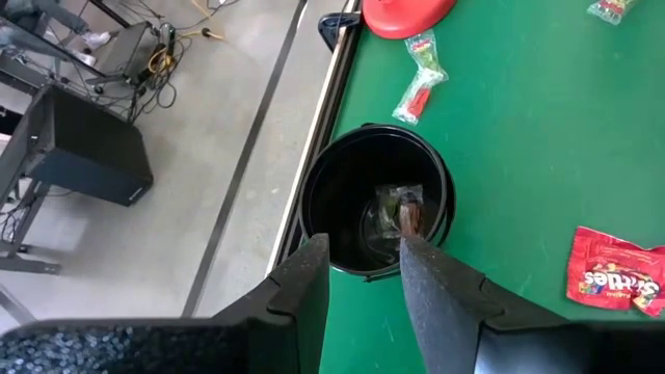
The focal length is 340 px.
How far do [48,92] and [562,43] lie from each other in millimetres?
2520

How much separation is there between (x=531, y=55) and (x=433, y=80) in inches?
4.55

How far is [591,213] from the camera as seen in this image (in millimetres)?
321

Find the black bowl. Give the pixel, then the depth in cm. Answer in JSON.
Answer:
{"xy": [343, 178], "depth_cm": 38.8}

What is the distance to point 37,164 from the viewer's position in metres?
1.660

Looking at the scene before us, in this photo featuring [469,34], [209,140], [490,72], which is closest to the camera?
[490,72]

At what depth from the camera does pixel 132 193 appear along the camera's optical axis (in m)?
2.077

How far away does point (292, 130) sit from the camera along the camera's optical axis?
170.9cm

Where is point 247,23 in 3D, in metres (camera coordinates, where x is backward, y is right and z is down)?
(-2.245, -0.588, -1.120)

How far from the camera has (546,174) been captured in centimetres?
35.2

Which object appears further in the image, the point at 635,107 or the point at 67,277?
the point at 67,277

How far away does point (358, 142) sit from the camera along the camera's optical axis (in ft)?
1.161

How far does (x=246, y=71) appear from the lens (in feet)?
6.802

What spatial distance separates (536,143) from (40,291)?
122.84 inches

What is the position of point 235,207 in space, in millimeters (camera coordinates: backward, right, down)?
(-1719, -511, 87)

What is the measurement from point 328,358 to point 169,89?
2.533 m

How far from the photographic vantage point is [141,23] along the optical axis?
8.910ft

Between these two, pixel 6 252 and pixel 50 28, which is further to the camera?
pixel 50 28
